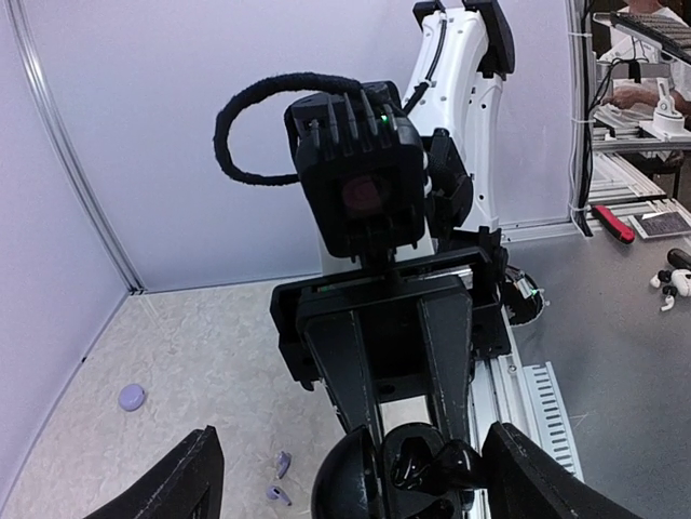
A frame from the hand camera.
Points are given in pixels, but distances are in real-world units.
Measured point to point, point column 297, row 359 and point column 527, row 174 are 0.615 m apart.
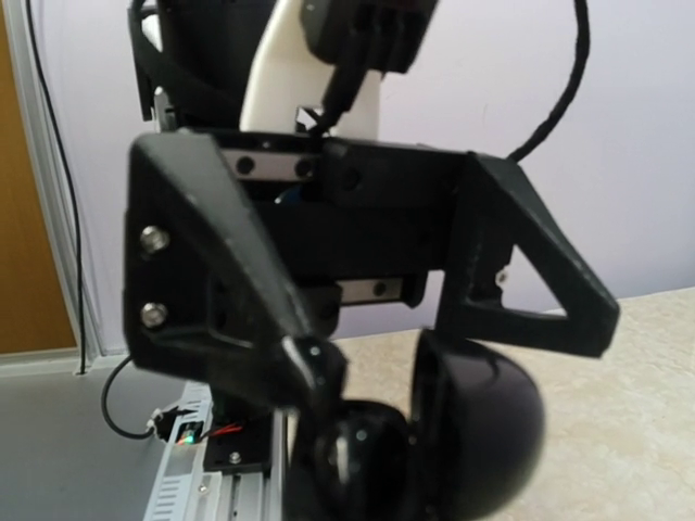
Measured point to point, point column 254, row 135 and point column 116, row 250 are 0.666 m apart.
